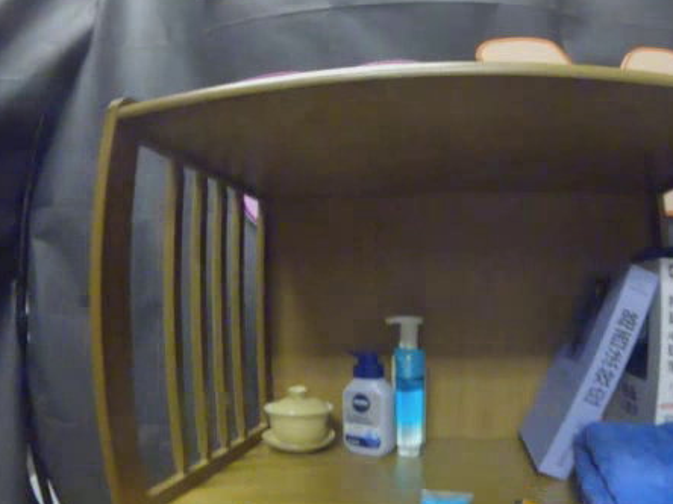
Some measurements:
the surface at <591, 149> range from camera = 43.7cm.
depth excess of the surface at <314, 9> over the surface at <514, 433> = 18.9cm.
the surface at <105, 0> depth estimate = 80.8cm.
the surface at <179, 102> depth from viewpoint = 37.1cm.
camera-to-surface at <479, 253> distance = 62.7cm.
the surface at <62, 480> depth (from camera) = 63.7cm.
